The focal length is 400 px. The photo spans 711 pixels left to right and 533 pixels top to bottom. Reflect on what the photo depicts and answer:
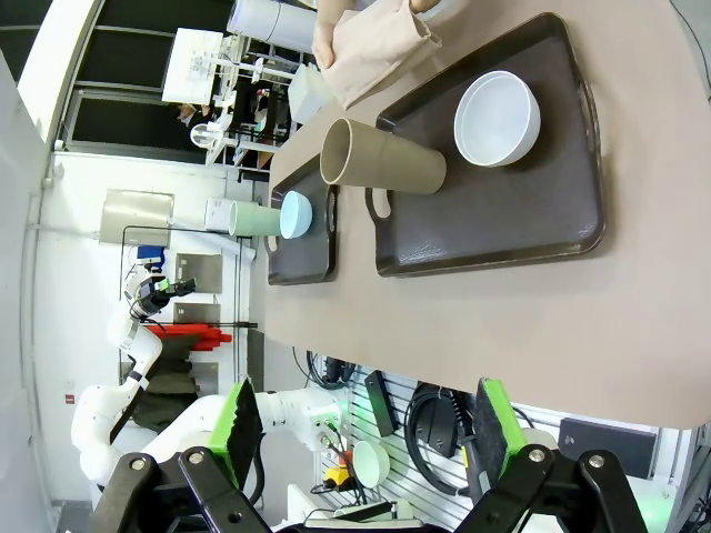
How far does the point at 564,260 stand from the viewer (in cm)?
38.8

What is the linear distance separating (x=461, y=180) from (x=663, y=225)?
0.28m

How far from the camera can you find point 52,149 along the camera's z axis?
10.792 ft

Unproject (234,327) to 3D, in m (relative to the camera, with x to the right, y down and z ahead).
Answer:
(-1.395, 0.598, 4.470)

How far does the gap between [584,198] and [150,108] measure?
472.5 cm

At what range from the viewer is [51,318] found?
3.43 meters

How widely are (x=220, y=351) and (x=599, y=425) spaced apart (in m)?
4.46

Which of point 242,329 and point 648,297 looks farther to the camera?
point 242,329

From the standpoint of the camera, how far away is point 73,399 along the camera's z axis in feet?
11.65

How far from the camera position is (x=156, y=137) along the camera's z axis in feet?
12.96

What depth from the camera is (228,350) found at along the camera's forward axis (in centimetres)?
446.5

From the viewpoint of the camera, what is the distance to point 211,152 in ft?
10.29

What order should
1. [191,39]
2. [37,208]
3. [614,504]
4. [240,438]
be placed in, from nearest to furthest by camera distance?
[614,504], [240,438], [191,39], [37,208]

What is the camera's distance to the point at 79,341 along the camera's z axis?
3602 mm

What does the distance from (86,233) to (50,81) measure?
1717 millimetres

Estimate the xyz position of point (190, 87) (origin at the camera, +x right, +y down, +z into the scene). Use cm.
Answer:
(-132.3, -149.7, 279.5)

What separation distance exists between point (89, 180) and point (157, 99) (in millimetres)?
1194

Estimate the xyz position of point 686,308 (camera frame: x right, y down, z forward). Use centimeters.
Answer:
(28.9, 2.9, 26.9)

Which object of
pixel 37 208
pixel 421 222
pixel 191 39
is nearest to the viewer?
pixel 421 222

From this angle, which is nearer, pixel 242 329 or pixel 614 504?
pixel 614 504

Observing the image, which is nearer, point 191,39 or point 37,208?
point 191,39

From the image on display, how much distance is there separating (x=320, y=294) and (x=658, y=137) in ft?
2.41

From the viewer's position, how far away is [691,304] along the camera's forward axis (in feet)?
0.87
